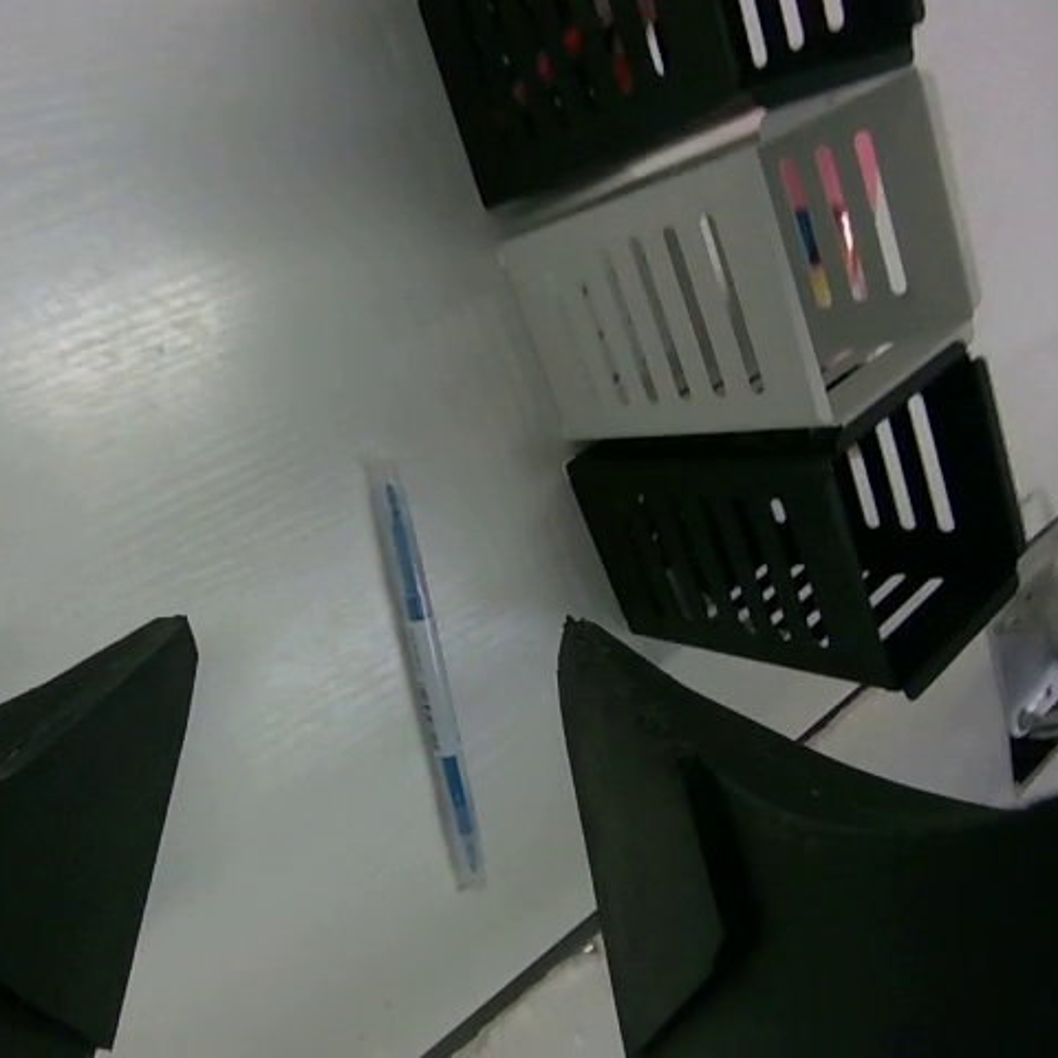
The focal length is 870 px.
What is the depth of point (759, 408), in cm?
23.9
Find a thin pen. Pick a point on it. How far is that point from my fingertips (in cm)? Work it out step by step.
Where the fingertips would meet: at (367, 637), depth ≈ 14.9 cm
Thin pen: at (426, 664), depth ≈ 28.7 cm
Ahead = object depth - fingertip depth = 28.7 - 14.9 = 13.8 cm
Right of the fingertips ≈ 1.3 cm
Down from the fingertips ≈ 2.6 cm
Distance = sqrt(ahead^2 + right^2 + down^2) = sqrt(13.8^2 + 1.3^2 + 2.6^2) = 14.1 cm
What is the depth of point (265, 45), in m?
0.251
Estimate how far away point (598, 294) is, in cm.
26.8
